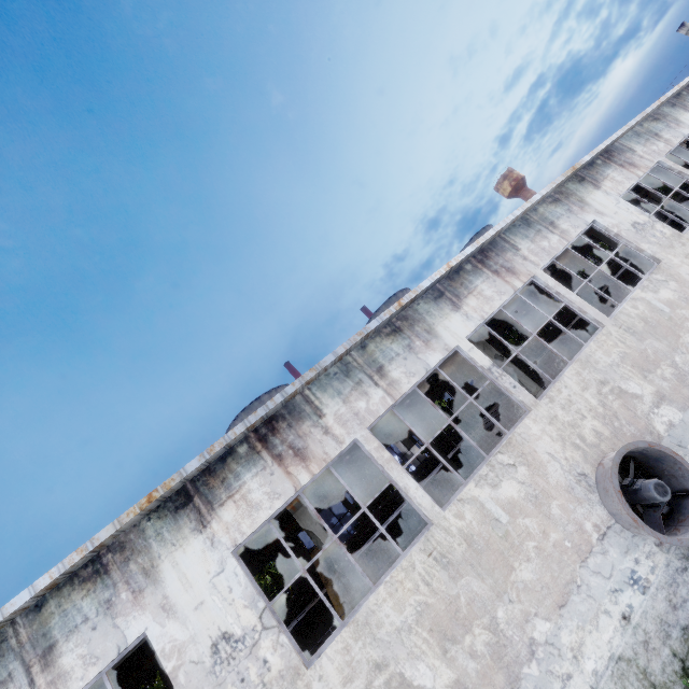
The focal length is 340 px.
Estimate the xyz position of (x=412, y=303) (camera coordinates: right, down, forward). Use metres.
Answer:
(2.14, -1.30, 10.80)

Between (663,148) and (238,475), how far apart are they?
2178 centimetres

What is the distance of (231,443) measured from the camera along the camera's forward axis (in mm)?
8344

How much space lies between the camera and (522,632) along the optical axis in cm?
707

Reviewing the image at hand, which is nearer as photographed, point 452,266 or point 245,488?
point 245,488

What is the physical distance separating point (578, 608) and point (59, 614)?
10.7 metres

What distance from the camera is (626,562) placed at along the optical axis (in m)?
7.75

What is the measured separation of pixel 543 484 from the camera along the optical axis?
8438 millimetres

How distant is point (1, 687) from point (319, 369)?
8.45m

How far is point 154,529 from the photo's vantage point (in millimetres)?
7625

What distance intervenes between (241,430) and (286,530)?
52.1 feet

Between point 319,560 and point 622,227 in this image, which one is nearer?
point 319,560

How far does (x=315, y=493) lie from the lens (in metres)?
24.9

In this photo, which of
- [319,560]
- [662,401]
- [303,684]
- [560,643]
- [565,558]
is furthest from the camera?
[319,560]

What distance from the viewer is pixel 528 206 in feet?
41.1

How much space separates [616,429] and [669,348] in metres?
3.60

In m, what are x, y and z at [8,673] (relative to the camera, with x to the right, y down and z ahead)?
(-6.28, 6.14, 6.43)

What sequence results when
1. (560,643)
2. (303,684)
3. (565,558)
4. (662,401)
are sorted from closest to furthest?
(303,684)
(560,643)
(565,558)
(662,401)

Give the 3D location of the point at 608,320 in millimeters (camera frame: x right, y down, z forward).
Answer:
(8319, -762, 10844)

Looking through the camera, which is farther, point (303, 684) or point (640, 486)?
point (640, 486)

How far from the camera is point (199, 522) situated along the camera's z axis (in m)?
7.72

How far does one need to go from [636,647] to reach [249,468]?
8960 mm

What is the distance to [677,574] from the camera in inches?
303
